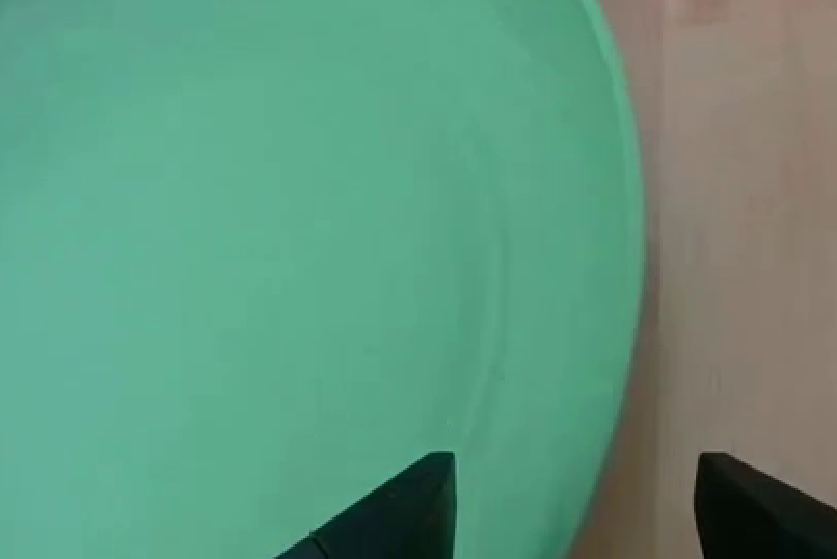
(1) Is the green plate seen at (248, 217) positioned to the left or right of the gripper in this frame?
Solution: left
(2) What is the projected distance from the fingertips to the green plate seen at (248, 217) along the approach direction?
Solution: 6.7cm
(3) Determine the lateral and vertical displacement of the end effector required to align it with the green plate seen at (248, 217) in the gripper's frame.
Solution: 7.5cm to the left, 3.7cm up
